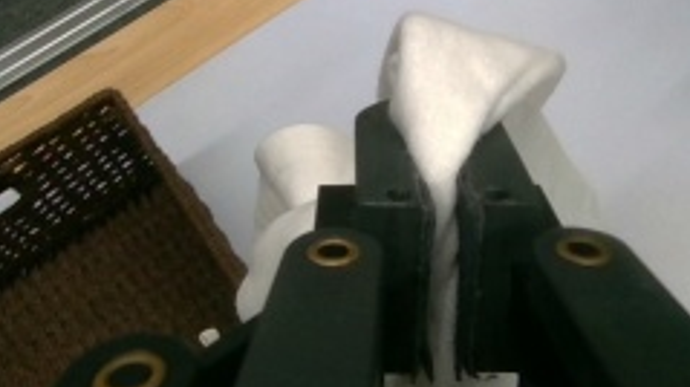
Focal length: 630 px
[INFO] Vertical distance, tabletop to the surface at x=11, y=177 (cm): 10.0
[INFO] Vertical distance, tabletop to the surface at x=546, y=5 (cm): 0.0
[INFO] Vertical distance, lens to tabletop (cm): 44.8
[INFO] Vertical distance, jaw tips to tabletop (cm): 34.3
